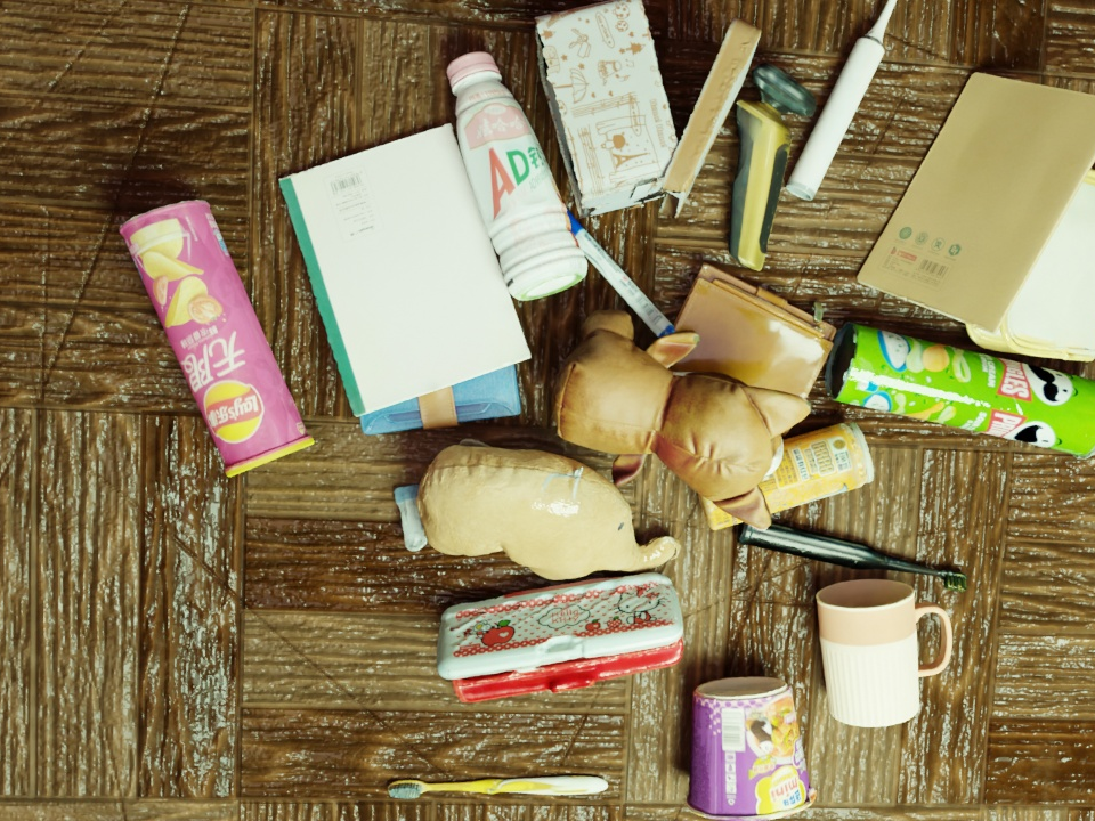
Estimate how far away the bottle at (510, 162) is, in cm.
84.4
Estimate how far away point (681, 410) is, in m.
0.775
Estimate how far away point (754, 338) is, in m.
0.878
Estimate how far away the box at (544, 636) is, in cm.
87.0
